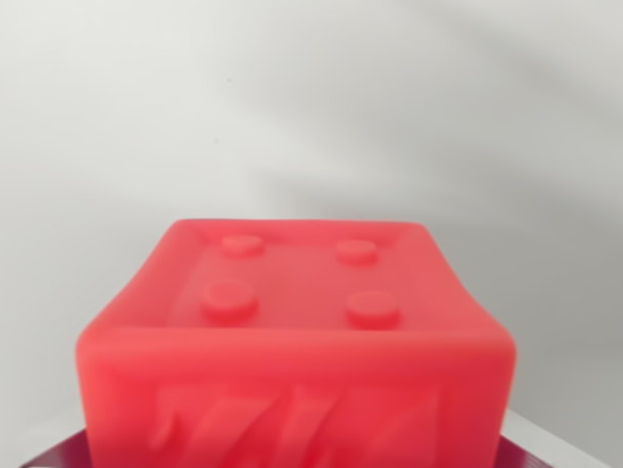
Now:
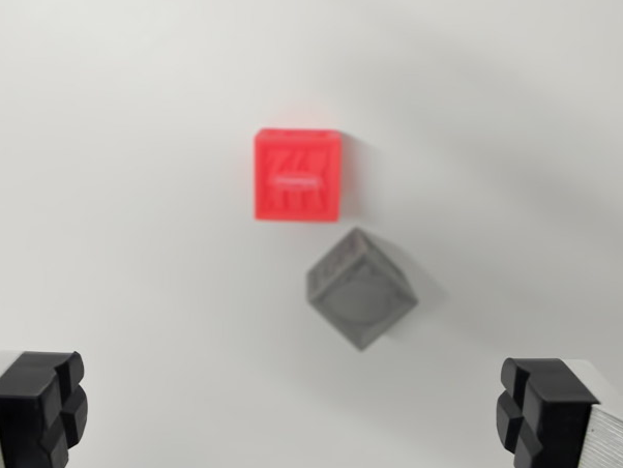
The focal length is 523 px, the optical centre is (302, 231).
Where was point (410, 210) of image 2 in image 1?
[523, 323]
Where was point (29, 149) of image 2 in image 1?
out of view
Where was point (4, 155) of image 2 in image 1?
out of view
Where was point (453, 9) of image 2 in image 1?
out of view
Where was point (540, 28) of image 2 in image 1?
out of view
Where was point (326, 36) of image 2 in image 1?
out of view
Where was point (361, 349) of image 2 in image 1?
out of view
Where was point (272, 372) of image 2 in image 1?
out of view
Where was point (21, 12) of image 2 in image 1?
out of view
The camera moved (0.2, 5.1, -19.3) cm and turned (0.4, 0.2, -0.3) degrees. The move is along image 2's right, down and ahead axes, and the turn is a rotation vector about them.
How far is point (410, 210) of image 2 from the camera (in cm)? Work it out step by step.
Same point in image 1: (523, 323)
Lens distortion: small
Corrected for the turn = (523, 323) rotated by (-0.4, -0.2, 0.3) degrees = (521, 328)
Shift in y = 328 - 210 = 118 px
Pixels from centre = 328 - 231 = 97 px
Depth = (focal length * move down - pixels from centre * move ahead) / shift = (523 * 5.1 - 97 * (-19.3)) / 118 = (2667.3 - (-1872.1)) / 118 = 4539.4 / 118 = 38.5 cm
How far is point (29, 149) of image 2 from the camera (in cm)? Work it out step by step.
Same point in image 1: out of view, so can't triangulate
Depth by eye: about 37.6 cm
